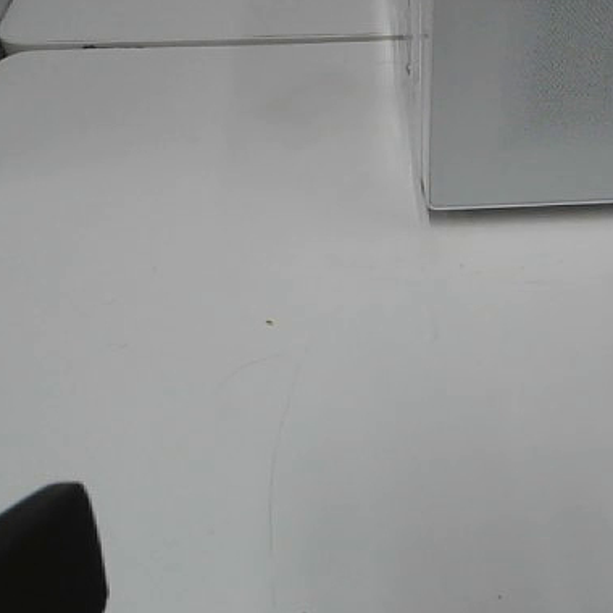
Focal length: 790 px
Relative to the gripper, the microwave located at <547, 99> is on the right.
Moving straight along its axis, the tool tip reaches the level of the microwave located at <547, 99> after 15.5 inches.
